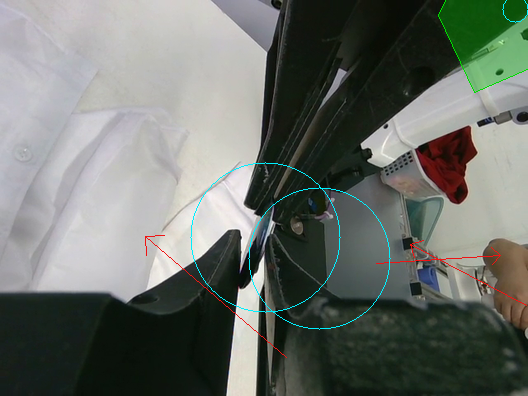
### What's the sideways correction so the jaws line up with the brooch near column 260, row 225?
Right 5 millimeters.

